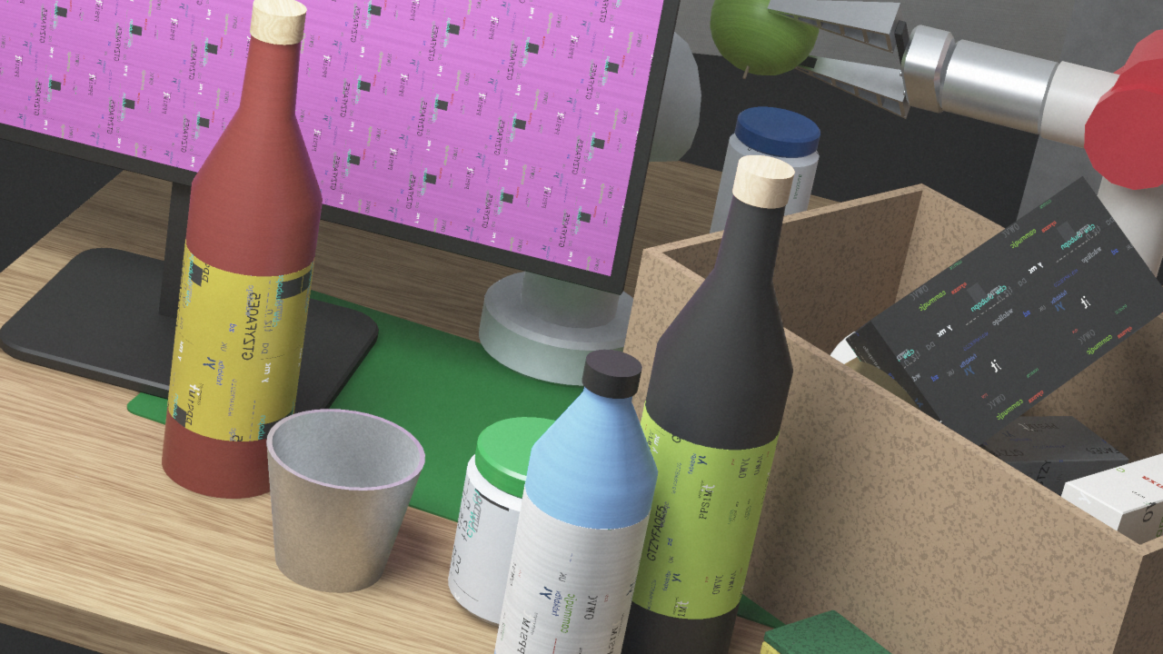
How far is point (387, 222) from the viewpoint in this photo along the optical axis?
1.635 metres

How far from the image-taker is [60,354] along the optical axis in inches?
64.57

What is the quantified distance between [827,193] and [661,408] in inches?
112.71

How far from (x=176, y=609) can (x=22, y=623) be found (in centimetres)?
8.7

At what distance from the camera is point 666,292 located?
5.049 ft

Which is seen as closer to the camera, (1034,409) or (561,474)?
(561,474)

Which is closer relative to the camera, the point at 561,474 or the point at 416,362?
the point at 561,474

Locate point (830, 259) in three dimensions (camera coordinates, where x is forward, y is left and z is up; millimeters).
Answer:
(1670, -163, 44)

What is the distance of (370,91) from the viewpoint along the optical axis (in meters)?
1.600

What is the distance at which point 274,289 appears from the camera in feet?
4.857

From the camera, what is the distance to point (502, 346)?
68.50 inches

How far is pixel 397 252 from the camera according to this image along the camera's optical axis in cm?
188.5

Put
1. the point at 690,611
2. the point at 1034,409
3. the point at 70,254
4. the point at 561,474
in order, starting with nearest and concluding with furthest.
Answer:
the point at 561,474
the point at 690,611
the point at 1034,409
the point at 70,254

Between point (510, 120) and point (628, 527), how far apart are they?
33.7cm

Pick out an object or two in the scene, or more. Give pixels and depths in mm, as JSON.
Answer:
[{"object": "box", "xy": [1015, 316], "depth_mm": 1478}, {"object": "monitor", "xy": [383, 135], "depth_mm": 1610}]

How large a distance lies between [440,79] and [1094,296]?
0.420 m

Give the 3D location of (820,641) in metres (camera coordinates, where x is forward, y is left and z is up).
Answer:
(1.449, -0.135, -0.178)

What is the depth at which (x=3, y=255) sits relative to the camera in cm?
352.6
